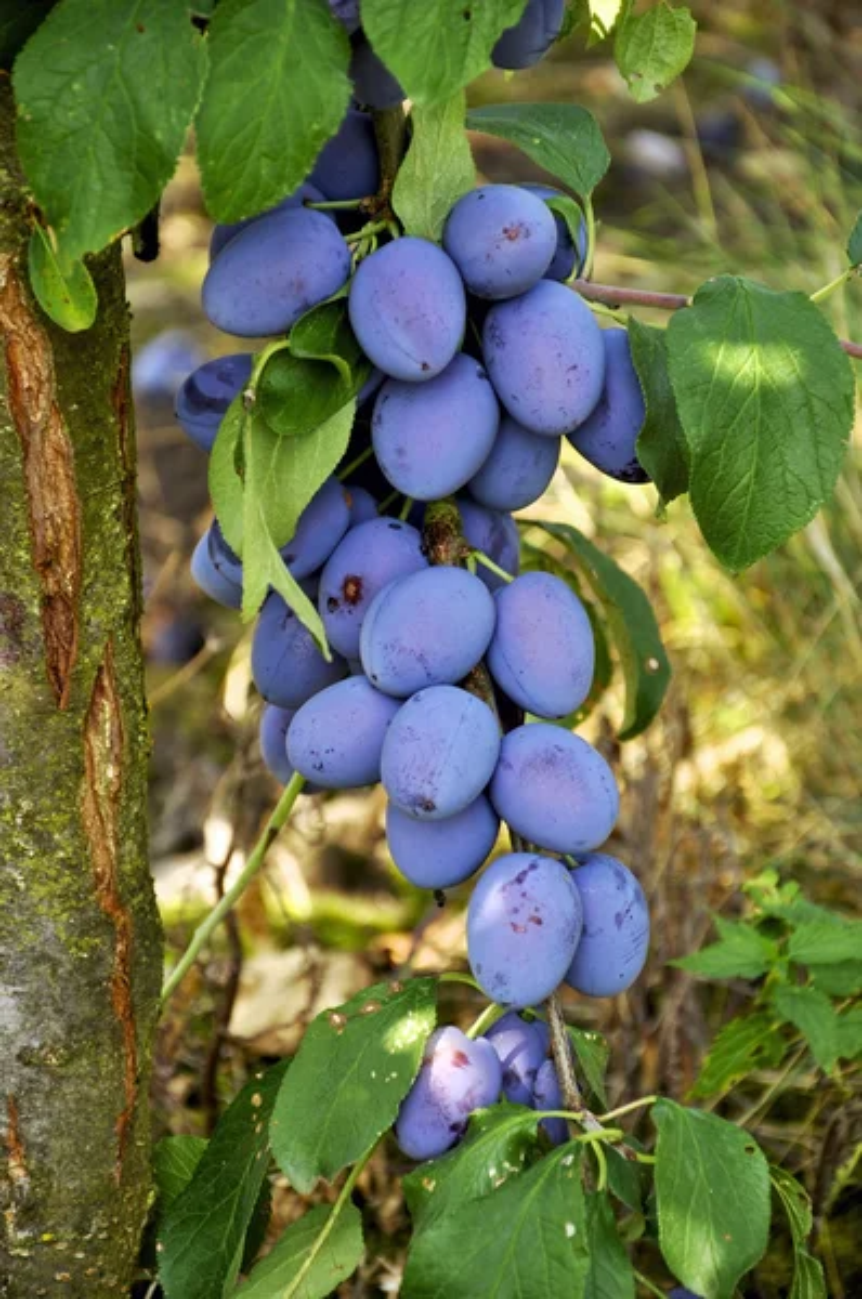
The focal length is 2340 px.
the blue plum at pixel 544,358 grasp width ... 1.2 inches
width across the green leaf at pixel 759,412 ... 1.8 inches
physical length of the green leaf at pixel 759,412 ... 3.0 inches
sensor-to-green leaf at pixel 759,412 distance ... 25.1 inches
